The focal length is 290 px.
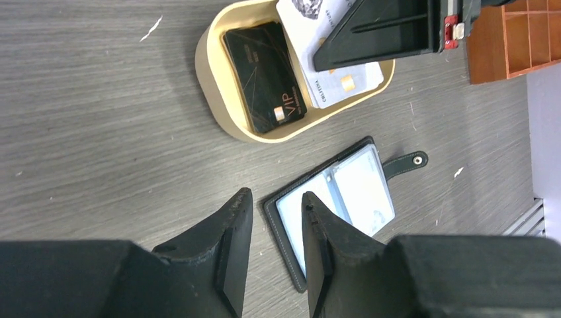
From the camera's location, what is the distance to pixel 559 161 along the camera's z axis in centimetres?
57.2

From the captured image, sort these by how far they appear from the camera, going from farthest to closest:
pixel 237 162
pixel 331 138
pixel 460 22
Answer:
pixel 331 138 → pixel 237 162 → pixel 460 22

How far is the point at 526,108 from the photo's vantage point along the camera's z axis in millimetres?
558

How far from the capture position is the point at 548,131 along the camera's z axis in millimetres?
569

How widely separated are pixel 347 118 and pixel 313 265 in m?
0.242

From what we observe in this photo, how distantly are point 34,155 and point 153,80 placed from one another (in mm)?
87

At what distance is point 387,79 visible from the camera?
0.278 metres

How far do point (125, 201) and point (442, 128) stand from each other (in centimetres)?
40.7

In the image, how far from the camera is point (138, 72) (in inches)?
7.98

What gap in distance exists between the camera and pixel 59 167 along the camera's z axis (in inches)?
7.14

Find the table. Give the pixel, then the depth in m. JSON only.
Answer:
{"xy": [99, 132], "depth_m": 0.192}

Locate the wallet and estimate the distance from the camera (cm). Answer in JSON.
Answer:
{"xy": [344, 199], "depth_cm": 29.4}

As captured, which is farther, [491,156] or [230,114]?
[491,156]

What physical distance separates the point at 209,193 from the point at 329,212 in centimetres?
14.8

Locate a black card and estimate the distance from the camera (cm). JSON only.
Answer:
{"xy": [264, 76], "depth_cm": 24.3}

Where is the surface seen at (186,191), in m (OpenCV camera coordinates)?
(-0.073, 0.024, 0.224)

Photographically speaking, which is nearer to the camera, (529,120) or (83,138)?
(83,138)

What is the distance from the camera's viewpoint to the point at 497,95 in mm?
492

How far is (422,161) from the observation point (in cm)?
33.7

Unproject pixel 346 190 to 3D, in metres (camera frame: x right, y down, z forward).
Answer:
(0.068, 0.030, 0.294)
